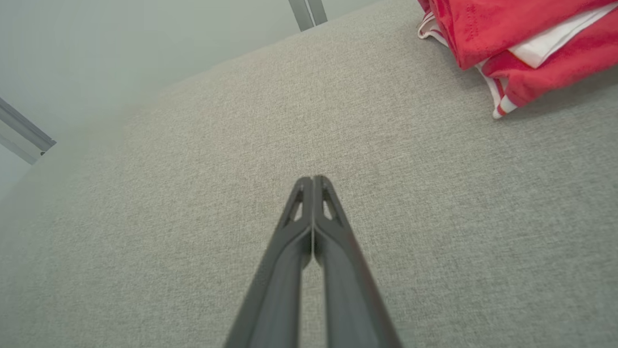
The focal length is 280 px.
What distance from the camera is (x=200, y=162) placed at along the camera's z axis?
0.271 meters

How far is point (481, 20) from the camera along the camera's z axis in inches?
7.53

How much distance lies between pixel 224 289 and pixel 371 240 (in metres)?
0.102

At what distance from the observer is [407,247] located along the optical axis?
0.163 meters

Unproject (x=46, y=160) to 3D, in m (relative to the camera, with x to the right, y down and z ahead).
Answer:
(-0.479, -0.024, 0.481)

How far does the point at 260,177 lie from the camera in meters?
0.229

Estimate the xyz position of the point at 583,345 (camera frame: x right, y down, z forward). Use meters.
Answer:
(0.120, 0.075, 0.122)

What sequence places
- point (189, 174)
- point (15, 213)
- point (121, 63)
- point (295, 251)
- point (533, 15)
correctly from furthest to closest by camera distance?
point (121, 63) → point (15, 213) → point (189, 174) → point (533, 15) → point (295, 251)

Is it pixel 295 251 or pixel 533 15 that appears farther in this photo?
pixel 533 15

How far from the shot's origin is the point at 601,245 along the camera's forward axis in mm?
133

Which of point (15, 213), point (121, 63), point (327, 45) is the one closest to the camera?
point (327, 45)

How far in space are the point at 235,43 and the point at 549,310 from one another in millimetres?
787

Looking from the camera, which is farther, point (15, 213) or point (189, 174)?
point (15, 213)

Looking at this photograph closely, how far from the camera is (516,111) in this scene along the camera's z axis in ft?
0.608

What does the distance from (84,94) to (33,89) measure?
16.0cm

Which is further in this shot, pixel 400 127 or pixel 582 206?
pixel 400 127

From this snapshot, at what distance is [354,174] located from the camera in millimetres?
199

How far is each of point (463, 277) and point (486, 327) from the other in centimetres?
2.3

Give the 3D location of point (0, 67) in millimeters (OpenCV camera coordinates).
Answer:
(-913, -312, 743)

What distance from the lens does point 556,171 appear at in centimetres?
15.7

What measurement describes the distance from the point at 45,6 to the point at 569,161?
40.72 inches

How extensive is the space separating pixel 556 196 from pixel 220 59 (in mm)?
787

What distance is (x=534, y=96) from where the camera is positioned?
168mm
